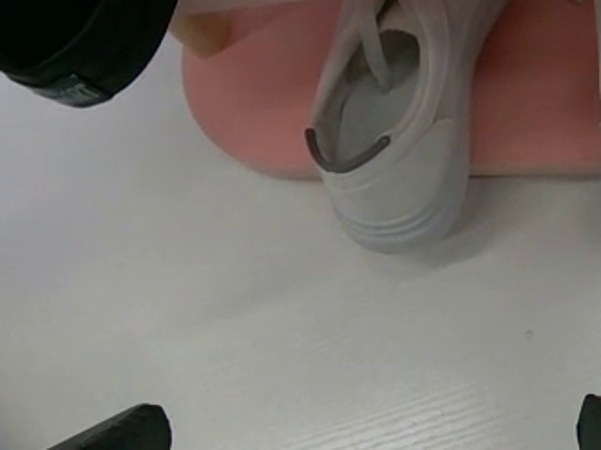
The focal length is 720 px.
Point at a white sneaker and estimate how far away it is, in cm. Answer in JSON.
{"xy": [386, 138], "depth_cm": 30.6}
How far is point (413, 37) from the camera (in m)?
0.332
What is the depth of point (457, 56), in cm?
33.5
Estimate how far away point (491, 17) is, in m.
0.373
